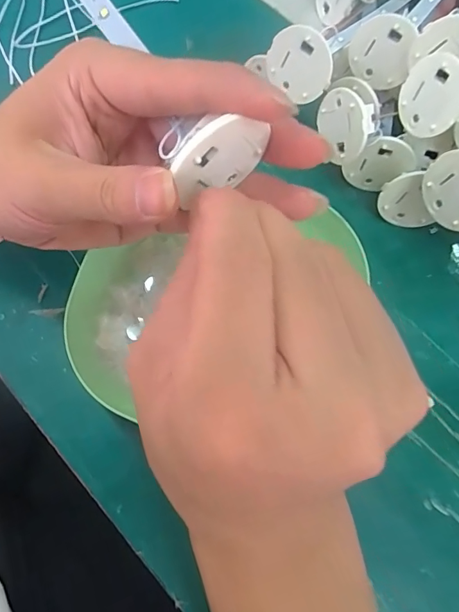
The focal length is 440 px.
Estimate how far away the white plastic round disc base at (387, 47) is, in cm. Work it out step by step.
Opposite edges: (382, 13), (382, 90)
Physical size ≈ 4.4 cm
Apparent size = 90 − 13 = 77 px
Distance from the camera = focal length × physical size ÷ apparent size = 440 × 4.4 ÷ 77 = 25.1 cm
